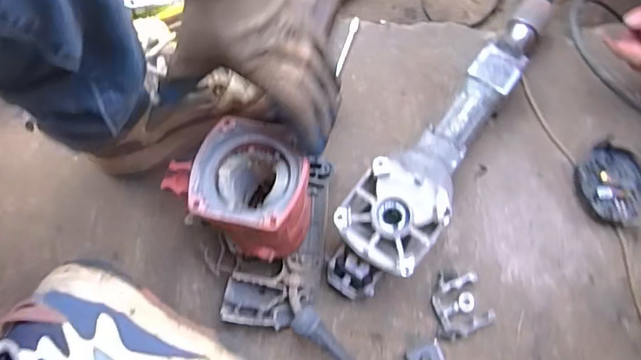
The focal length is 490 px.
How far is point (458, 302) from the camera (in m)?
0.524
